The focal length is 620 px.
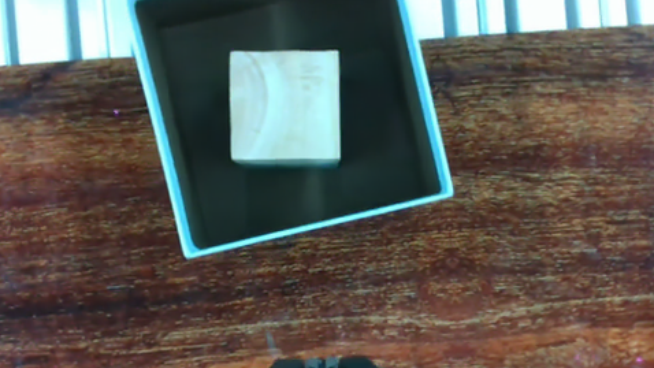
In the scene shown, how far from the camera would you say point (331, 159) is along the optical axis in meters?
0.337

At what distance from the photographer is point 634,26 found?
1.343 ft

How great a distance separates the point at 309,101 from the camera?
0.339 metres

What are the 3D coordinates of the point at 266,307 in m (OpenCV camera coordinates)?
(-0.039, 0.080, 0.396)

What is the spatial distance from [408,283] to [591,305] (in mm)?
120

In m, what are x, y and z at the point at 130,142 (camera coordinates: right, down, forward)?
(-0.126, -0.026, 0.398)

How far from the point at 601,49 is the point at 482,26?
79 mm

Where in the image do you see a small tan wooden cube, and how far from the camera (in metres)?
[282, 106], 0.338 metres

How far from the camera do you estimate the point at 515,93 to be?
1.329 feet

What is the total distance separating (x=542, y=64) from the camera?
40.6 centimetres

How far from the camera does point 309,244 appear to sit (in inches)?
15.68

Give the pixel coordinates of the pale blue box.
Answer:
(293,229)

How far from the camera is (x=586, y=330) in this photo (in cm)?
39.9

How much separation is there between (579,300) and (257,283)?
8.23 inches

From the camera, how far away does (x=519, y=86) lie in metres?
0.406

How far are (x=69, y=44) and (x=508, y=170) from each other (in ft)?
0.964
